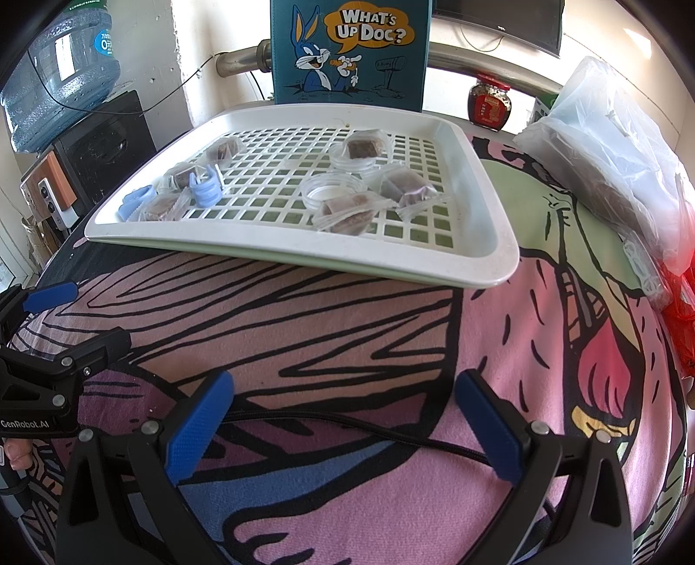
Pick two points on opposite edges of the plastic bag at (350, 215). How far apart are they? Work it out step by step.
Actual size ≈ 3.1 cm
Edge pixels: (313, 222), (380, 210)
Size in the image = √((380 - 313)² + (222 - 210)²) = 68 px
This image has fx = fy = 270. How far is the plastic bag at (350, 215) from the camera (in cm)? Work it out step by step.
Distance from the camera = focal length · actual size / size in the image = 270 · 3.1 / 68 = 12.3 cm
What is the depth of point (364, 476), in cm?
8.6
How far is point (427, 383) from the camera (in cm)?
10.9
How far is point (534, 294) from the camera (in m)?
0.136
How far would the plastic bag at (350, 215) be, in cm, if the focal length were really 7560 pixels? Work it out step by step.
Distance from the camera = focal length · actual size / size in the image = 7560 · 3.1 / 68 = 344.6 cm
